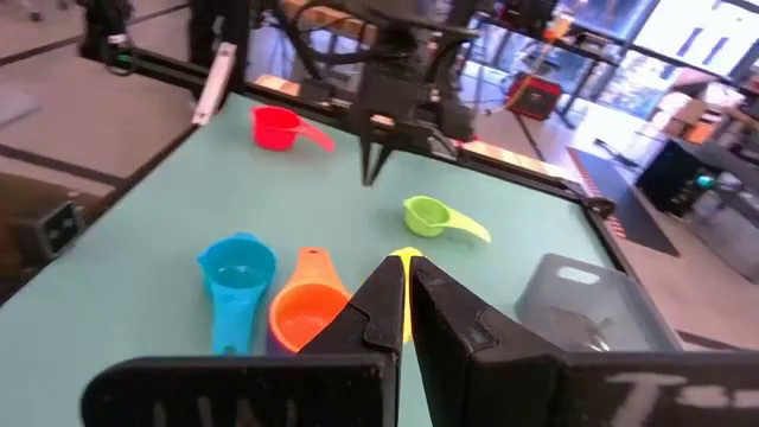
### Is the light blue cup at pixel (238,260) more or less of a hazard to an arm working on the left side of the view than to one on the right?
more

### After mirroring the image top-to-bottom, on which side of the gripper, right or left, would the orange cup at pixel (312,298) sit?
left

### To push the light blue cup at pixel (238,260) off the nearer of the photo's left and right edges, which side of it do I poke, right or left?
right

